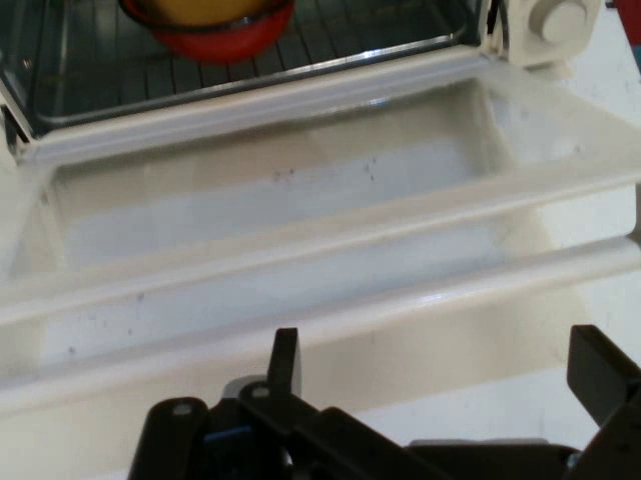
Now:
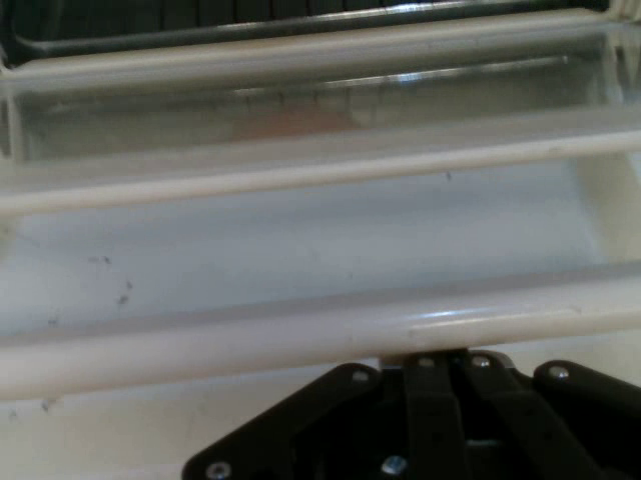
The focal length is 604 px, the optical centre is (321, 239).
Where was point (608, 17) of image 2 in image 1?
[480, 51]
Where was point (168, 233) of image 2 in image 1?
[168, 250]
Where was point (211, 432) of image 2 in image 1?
[214, 384]
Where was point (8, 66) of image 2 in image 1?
[34, 137]
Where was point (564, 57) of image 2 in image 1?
[452, 88]
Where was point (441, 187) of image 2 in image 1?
[367, 195]
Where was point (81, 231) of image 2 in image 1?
[104, 256]
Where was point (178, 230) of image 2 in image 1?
[176, 247]
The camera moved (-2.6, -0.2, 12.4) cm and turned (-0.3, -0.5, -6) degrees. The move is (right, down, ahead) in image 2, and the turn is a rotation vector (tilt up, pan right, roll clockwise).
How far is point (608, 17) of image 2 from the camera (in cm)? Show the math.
In image 1: (480, 51)
Lens distortion: small
Without the rotation = (480, 51) rotated by (0.3, 0.5, 6) degrees = (505, 65)
Disparity in x = 505 - 608 = -103 px
Pixels from centre = 505 - 321 = 184 px
Depth = (focal length * move right - pixels from centre * move ahead) / disparity = (604 * (-2.6) - 184 * 12.4) / (-103) = (-1570.4 - 2281.6) / (-103) = -3852 / (-103) = 37.4 cm
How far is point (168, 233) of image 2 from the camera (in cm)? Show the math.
In image 1: (168, 250)
Lens distortion: small
Without the rotation = (168, 250) rotated by (0.3, 0.5, 6) degrees = (173, 231)
Disparity in x = 173 - 168 = 5 px, too small to triangulate
Depth: about 35.3 cm
